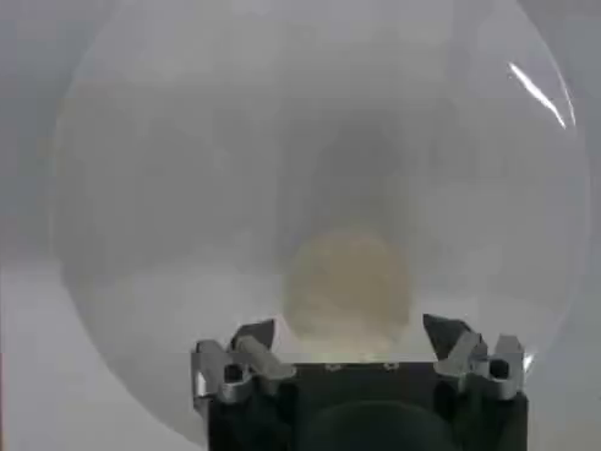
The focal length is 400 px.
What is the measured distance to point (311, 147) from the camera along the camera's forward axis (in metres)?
0.241

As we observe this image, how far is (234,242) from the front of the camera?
0.238 m

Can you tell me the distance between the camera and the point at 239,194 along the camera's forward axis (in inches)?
9.36

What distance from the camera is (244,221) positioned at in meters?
0.239

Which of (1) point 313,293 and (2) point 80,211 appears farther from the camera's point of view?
(1) point 313,293

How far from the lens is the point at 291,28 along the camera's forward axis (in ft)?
0.758

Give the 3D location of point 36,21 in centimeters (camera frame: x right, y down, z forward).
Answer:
(-14.4, -11.1, 23.0)

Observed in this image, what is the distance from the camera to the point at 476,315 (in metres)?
0.252

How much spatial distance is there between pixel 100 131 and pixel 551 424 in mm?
345

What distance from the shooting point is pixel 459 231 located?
9.86 inches

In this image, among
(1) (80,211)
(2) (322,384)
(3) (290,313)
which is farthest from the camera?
(3) (290,313)

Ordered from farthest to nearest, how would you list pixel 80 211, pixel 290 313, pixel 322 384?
pixel 290 313 > pixel 80 211 > pixel 322 384

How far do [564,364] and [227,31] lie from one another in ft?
1.018

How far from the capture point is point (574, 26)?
0.258m

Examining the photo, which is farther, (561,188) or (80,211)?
(561,188)

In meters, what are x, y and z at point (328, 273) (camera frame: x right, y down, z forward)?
(0.017, 0.029, 0.243)

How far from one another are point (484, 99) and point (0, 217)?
0.954ft

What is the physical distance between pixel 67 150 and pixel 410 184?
190mm

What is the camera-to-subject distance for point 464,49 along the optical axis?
23.6 centimetres

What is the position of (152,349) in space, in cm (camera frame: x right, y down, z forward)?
(-8.3, 7.0, 23.0)

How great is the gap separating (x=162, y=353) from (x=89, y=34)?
182mm

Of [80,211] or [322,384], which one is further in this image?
[80,211]

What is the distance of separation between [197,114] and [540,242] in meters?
0.228
